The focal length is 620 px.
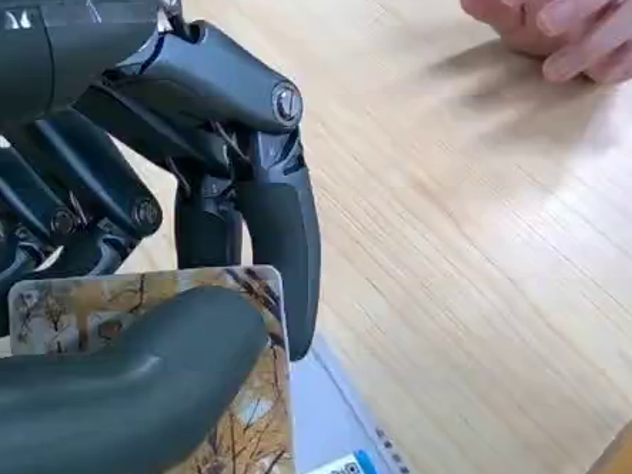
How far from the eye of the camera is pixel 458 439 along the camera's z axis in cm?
19.4

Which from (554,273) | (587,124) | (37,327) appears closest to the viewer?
(37,327)

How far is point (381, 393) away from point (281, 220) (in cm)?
8.1

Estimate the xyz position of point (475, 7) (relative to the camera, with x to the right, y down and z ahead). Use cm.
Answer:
(8.6, -12.5, 35.1)

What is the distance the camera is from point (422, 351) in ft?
0.71

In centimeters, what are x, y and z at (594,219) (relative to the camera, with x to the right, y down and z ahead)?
(12.6, -0.8, 30.3)

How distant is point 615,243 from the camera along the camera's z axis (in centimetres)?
29.4

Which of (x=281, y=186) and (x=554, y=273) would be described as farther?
(x=554, y=273)

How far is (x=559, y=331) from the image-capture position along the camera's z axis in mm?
243

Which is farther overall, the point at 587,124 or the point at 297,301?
the point at 587,124

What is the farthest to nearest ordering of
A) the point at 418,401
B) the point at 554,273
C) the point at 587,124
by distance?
the point at 587,124, the point at 554,273, the point at 418,401

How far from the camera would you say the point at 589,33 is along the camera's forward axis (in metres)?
0.33

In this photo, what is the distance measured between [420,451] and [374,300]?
5.8cm

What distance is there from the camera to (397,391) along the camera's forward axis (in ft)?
0.66

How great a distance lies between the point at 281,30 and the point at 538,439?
0.25m

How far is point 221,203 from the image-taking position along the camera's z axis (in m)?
0.15

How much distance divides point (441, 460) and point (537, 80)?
10.62 inches

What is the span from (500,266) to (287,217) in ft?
0.47

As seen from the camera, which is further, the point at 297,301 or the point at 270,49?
the point at 270,49

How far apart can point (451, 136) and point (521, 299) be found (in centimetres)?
10.2

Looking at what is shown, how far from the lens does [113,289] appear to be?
123mm

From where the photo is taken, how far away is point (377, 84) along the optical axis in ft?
1.10

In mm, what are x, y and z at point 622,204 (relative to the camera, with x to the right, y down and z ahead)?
(146, -15, 319)
